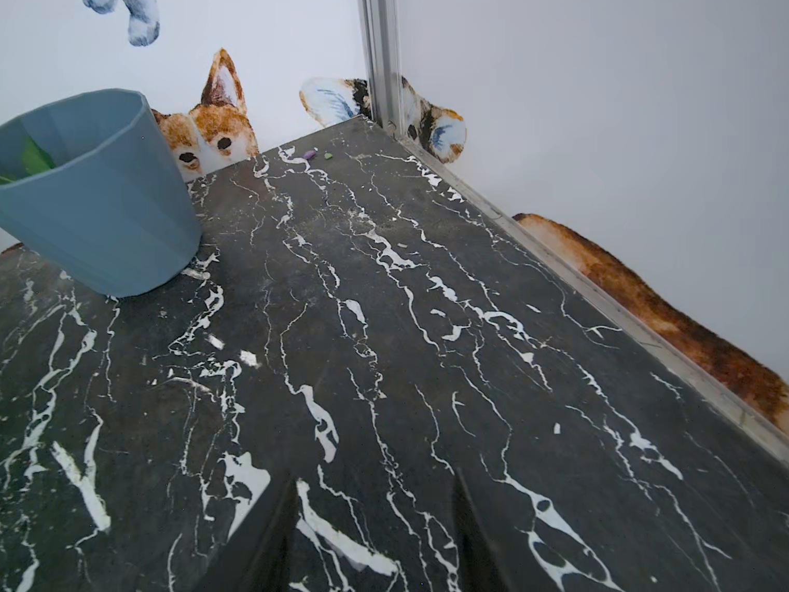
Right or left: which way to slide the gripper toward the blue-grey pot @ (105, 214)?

Left

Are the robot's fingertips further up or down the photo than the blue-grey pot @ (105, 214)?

Down

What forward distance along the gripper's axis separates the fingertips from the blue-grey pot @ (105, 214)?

About 0.178 meters

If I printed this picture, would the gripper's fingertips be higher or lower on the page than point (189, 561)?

Higher

